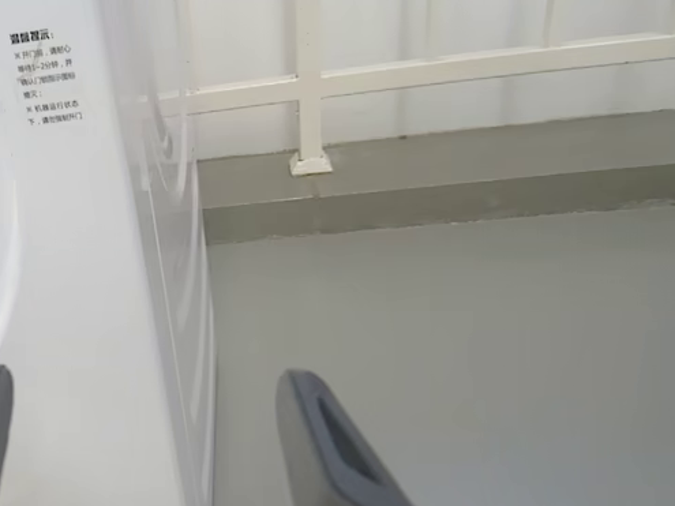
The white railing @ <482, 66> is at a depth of 121 centimetres.
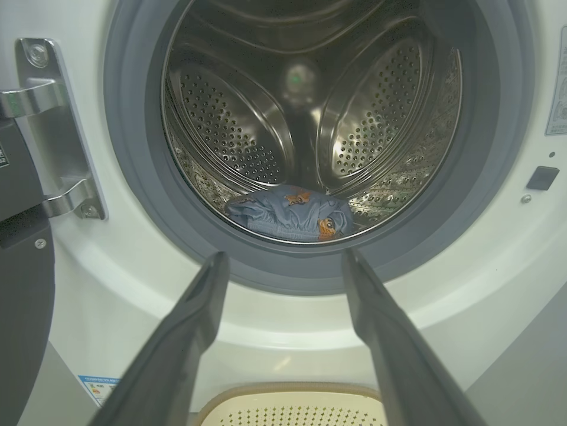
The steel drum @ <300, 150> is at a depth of 59 centimetres.
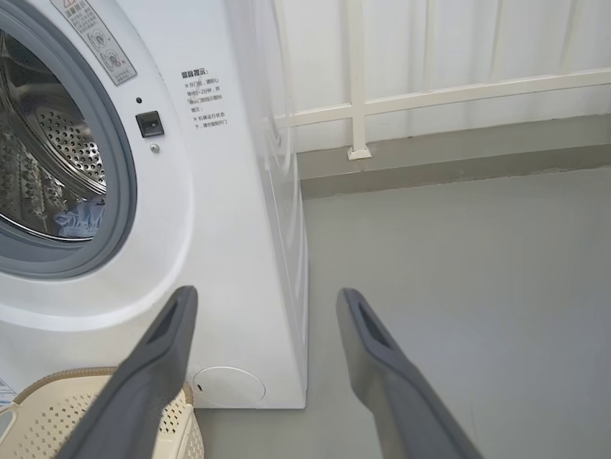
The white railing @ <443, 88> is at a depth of 110 centimetres.
